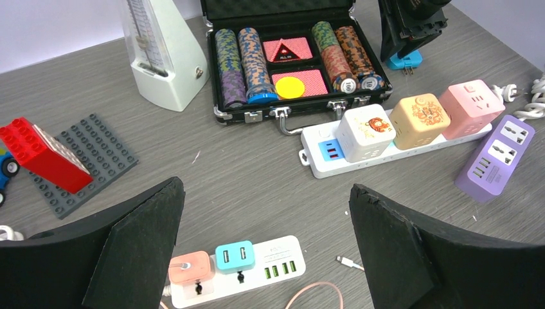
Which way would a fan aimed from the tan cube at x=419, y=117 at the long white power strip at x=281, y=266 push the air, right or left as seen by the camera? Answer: left
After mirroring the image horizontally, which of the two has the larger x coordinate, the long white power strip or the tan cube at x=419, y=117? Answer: the long white power strip
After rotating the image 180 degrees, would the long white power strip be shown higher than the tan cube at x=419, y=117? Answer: yes
